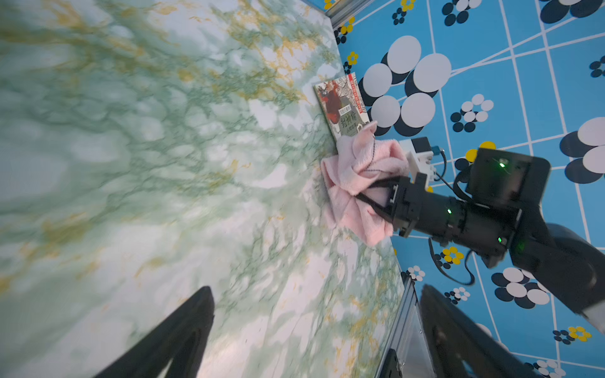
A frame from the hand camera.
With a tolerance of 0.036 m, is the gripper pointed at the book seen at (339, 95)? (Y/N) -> N
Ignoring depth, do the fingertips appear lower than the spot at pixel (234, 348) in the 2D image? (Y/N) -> N
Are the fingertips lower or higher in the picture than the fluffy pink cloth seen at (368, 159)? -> lower
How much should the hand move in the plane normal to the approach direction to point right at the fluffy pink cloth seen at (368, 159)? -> 8.4 cm to the right, then 3.2 cm down
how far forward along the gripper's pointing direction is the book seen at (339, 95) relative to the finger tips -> 42.9 cm
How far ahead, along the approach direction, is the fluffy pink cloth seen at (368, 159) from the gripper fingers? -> 23.3 cm
